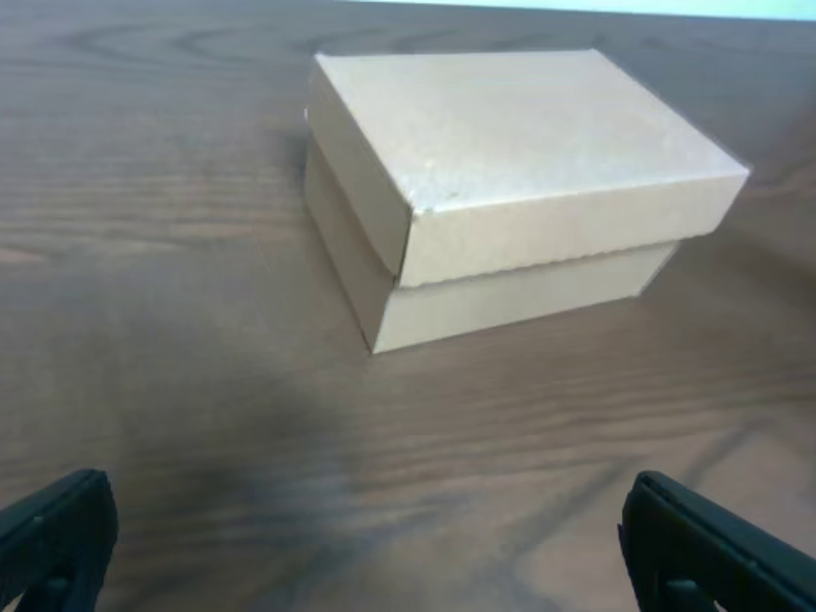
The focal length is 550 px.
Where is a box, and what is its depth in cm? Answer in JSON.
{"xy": [514, 179], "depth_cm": 24.3}
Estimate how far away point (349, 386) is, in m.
0.286
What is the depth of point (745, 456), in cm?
29.7
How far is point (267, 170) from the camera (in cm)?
38.5
